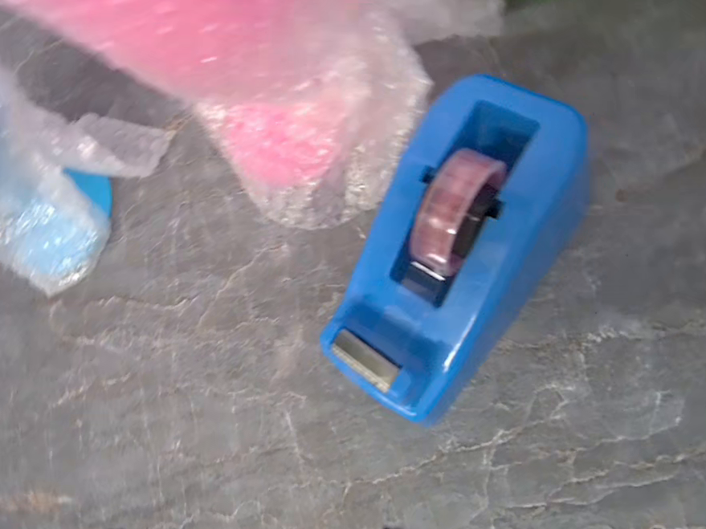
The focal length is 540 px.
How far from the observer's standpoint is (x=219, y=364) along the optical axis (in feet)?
0.85

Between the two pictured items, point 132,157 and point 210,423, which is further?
point 132,157

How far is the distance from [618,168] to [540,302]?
5.7cm

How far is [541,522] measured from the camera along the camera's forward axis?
21.2 centimetres

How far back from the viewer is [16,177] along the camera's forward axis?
24.6 centimetres

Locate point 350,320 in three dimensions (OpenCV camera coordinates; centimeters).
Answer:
(-0.3, 2.0, 21.2)

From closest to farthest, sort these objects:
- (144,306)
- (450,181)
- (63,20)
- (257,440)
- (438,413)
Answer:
1. (63,20)
2. (450,181)
3. (438,413)
4. (257,440)
5. (144,306)

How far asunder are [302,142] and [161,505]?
17.5cm

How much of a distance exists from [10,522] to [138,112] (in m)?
0.24

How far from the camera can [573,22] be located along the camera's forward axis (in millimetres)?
254

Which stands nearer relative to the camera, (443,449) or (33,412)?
(443,449)

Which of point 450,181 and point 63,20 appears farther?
point 450,181

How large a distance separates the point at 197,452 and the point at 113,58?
6.92 inches

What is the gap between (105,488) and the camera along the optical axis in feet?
0.85

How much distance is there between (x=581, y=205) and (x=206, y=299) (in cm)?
16.9

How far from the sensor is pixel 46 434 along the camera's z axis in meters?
0.28

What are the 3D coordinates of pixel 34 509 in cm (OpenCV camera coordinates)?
(-17.6, 12.6, 27.0)

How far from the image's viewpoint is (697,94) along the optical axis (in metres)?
0.23

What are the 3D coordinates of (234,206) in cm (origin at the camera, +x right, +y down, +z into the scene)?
(-6.4, -2.9, 28.0)

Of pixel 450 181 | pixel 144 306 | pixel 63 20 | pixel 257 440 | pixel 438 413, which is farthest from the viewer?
pixel 144 306

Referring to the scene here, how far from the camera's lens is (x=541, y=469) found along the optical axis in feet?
0.71

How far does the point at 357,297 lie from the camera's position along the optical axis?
0.22 metres

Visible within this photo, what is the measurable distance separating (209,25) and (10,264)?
237 mm
